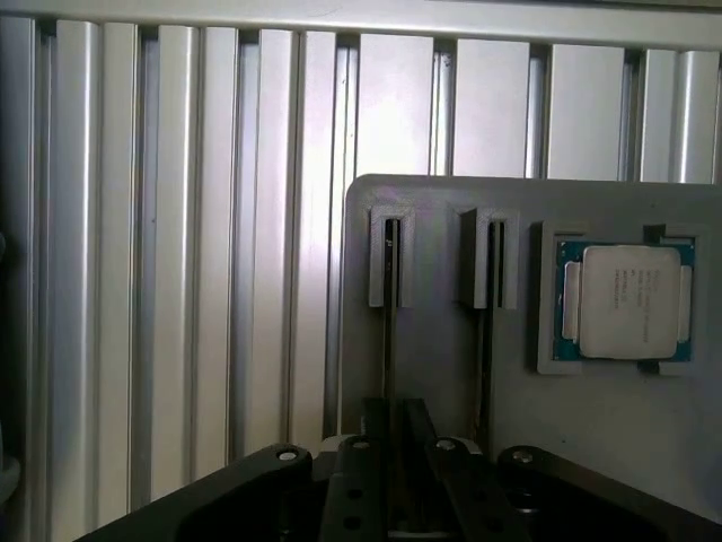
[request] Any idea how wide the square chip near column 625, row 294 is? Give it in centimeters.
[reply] I'd estimate 5.0 centimeters.
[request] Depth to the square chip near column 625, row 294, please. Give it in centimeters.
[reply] It's about 16.4 centimeters away.
